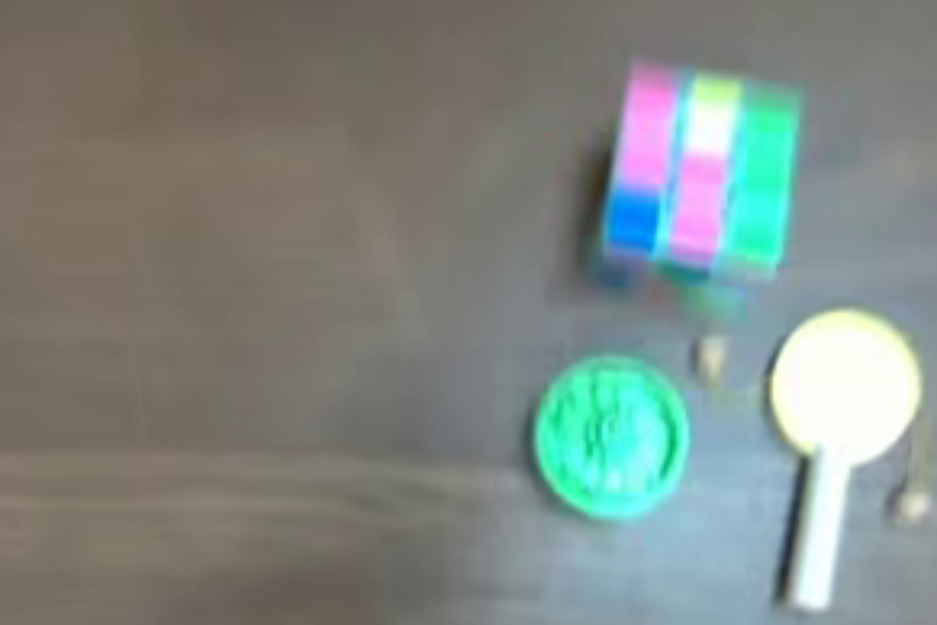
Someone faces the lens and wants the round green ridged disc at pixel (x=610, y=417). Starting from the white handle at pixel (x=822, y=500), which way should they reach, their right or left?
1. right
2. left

1

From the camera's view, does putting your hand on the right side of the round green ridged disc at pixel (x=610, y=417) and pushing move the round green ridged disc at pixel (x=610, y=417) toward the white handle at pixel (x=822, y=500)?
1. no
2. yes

1

